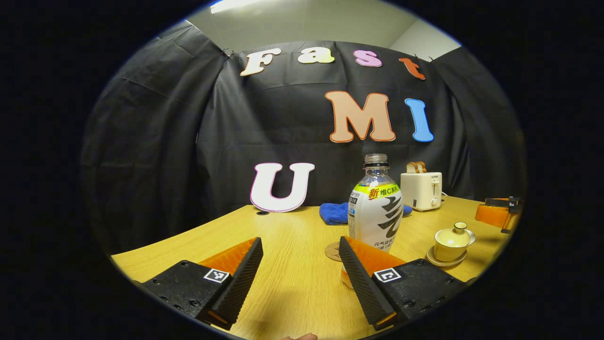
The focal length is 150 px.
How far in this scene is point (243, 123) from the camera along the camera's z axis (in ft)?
2.332

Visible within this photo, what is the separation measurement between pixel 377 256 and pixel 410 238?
0.874ft

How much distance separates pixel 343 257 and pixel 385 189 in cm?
8.4

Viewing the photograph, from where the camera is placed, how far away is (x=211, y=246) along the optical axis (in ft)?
0.834

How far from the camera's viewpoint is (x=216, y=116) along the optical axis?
65.4cm

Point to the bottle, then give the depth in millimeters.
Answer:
(376, 208), 122 millimeters

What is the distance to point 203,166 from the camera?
0.629 metres

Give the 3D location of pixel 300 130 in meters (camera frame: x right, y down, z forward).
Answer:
(-0.005, -0.232, 0.699)

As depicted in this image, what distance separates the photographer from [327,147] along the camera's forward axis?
2.255 feet

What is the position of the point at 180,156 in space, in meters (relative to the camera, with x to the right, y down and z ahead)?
(-0.559, -0.090, 0.530)

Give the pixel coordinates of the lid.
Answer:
[454,233]

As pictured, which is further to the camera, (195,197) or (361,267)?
(195,197)

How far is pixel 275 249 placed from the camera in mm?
278

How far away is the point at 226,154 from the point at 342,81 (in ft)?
2.517

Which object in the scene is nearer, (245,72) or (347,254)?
(347,254)

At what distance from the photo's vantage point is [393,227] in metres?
0.120

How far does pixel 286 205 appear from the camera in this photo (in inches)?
23.76

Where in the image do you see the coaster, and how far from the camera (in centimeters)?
(333, 251), 25.5 centimeters

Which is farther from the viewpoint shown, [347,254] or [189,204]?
[189,204]

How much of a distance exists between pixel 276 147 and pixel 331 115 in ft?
1.059
